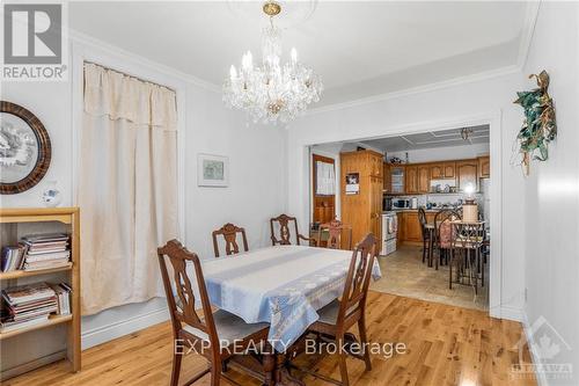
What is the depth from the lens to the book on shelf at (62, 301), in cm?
216.0
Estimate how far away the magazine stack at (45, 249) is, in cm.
206.1
